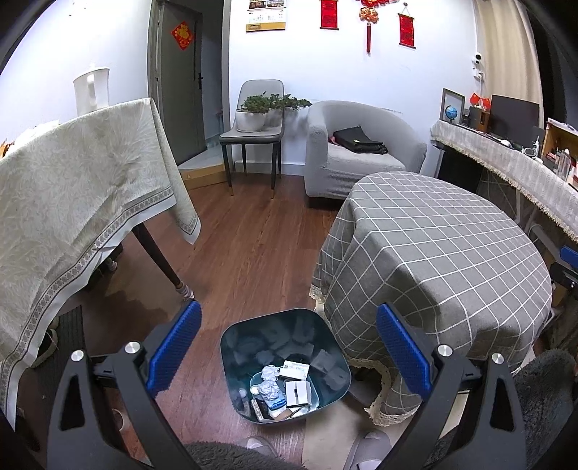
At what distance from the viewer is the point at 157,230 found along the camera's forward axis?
1.18 m

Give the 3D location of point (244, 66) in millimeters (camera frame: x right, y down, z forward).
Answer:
(-348, -1390, 1361)

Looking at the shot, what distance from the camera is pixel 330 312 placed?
1.275 ft

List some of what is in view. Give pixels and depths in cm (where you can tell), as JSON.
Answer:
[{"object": "cluttered desk", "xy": [524, 163]}, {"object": "grey armchair", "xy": [354, 156], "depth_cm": 118.4}, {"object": "dark teal trash bin", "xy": [253, 336], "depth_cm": 48.4}, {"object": "beige cloth", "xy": [72, 199]}, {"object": "grey checked cloth", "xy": [452, 253], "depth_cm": 25.3}, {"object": "white kettle", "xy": [92, 90]}]

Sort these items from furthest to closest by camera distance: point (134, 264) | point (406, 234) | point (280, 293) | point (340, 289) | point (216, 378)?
point (134, 264), point (280, 293), point (216, 378), point (340, 289), point (406, 234)

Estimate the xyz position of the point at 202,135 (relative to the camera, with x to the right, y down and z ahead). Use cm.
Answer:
(-113.0, -139.5, 258.4)

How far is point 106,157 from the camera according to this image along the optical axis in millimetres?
307

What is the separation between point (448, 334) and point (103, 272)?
1.32 metres

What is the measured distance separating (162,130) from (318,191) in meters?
0.97

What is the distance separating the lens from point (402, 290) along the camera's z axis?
0.780 ft

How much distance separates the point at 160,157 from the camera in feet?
1.46

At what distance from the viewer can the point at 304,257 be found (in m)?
1.02

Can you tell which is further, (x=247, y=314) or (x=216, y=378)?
(x=247, y=314)

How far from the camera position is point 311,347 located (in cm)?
54.7

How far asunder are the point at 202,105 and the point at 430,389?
3.15 m

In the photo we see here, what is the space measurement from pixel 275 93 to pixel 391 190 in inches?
56.86

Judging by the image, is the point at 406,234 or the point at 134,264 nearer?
the point at 406,234

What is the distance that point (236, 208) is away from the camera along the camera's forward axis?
1.38m
